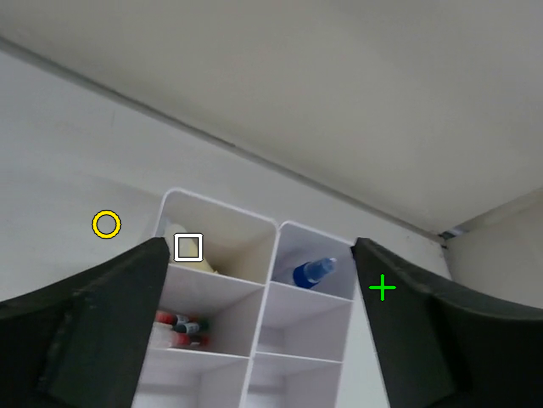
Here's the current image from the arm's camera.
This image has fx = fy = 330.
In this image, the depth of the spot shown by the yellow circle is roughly 33 cm.
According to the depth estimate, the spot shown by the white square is 24 cm from the camera.
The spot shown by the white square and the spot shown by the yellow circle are 14 cm apart.
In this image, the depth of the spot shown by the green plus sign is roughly 11 cm.
